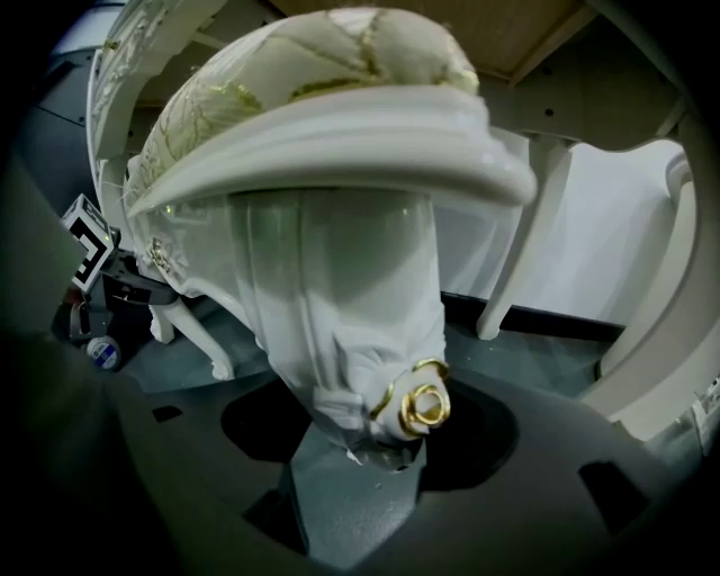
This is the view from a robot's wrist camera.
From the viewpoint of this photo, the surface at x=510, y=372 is 0.345 meters away.
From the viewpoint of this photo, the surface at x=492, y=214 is 0.348 meters away.
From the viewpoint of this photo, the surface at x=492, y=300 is 0.403 meters away.
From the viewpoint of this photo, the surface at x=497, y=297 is 0.378 meters away.
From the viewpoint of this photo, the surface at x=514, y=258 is 0.316 meters away.
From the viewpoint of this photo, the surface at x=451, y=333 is 0.471 meters away.
